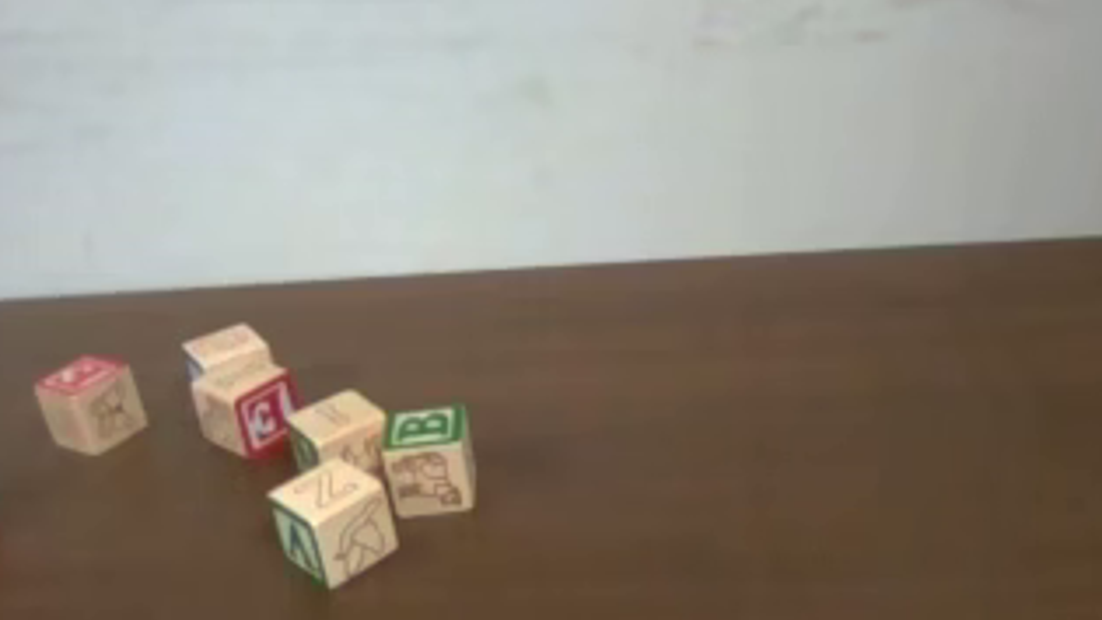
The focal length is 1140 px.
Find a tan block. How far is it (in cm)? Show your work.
Position in the image: (334, 516)
Endpoints: (309, 471), (359, 571)
Apparent size = sqrt((359 - 309)^2 + (571 - 471)^2) = 112 px
True size ≈ 4.0 cm
Distance from the camera = focal length * true size / apparent size = 1140 * 4.0 / 112 = 40.7 cm
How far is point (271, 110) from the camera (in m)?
0.60
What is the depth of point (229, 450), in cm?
48.9
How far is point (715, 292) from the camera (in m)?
0.59
